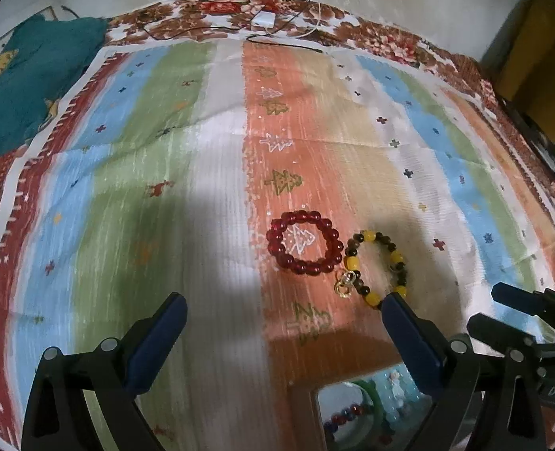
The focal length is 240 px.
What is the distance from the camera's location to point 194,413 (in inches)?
5.33

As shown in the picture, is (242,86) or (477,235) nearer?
(477,235)

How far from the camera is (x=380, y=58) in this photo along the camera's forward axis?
57.3 centimetres

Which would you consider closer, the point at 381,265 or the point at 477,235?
the point at 381,265

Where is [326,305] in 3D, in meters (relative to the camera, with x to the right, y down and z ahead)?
(0.043, 0.071, 0.205)

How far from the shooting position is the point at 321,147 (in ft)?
1.012

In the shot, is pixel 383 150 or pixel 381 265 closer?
pixel 381 265

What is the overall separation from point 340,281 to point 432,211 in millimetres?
185

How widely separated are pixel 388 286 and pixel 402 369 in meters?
0.086

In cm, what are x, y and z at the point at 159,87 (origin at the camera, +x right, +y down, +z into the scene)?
(-20.7, -24.0, 33.8)

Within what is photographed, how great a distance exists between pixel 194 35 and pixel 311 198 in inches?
23.42

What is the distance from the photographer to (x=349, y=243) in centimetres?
24.1

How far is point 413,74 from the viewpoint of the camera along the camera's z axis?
572 millimetres

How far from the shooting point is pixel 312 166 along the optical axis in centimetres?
28.6

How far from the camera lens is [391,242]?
0.802 feet

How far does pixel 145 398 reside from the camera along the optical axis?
133 mm

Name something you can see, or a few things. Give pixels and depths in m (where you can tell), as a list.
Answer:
- teal cloth [23,82]
- striped cloth [161,165]: 0.252 m
- red bead bracelet [304,243]
- small white box [264,19]

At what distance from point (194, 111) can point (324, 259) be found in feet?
0.871
